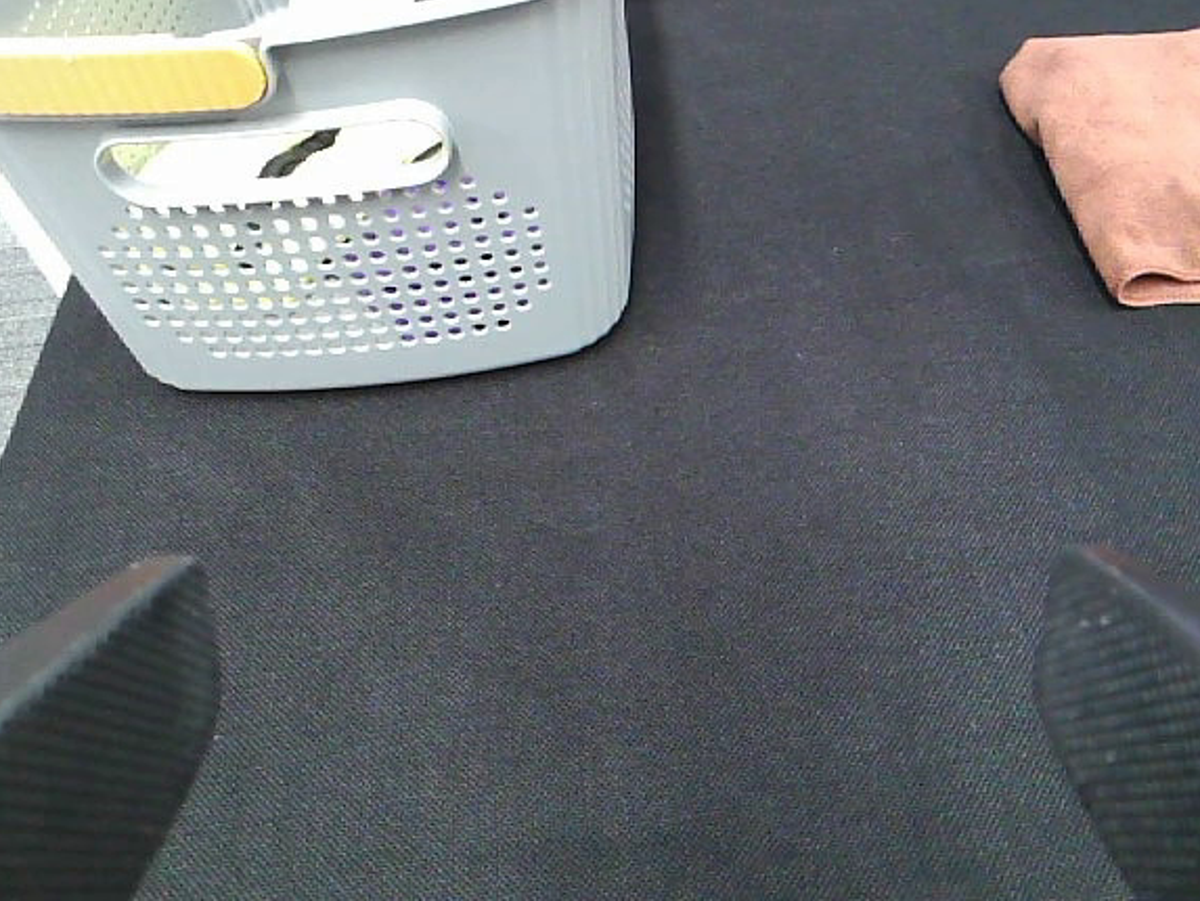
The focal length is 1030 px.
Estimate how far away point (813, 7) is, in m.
0.63
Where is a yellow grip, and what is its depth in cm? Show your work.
Position in the image: (118, 74)
Edges: (116, 36), (116, 116)
Size in the image = 116 - 36 = 80 px
Real size ≈ 2.5 cm
Distance from the camera = focal length · real size / size in the image = 1030 · 2.5 / 80 = 32.2 cm
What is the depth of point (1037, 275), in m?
0.48
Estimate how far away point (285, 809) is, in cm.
34.7
